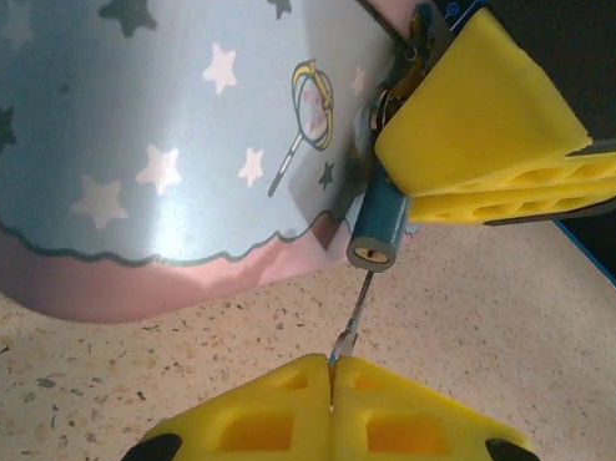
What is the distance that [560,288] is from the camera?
1.514 ft

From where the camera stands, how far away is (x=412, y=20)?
0.100 metres

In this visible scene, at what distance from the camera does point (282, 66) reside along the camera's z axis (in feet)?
0.233

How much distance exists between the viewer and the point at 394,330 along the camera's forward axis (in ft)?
0.887

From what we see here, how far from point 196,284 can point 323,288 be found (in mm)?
191

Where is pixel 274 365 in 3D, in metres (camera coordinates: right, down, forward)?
(-0.014, 0.057, 0.207)

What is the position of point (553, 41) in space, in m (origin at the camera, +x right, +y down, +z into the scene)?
(0.048, -0.037, 0.091)

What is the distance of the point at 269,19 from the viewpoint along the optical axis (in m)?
0.064

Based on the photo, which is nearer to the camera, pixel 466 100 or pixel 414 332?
pixel 466 100

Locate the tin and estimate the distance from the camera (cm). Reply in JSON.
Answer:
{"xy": [151, 84], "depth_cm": 5.2}

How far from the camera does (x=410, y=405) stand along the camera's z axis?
0.073 m

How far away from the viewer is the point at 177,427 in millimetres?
69

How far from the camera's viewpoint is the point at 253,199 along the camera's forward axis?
76 mm

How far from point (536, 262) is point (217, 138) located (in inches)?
18.51

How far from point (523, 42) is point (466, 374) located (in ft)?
0.758

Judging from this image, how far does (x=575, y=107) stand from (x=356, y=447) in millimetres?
72

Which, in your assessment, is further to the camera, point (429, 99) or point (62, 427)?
point (62, 427)

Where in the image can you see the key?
[346,342]

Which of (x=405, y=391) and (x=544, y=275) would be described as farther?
(x=544, y=275)

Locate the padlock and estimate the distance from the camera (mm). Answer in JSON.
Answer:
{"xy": [377, 226], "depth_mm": 99}
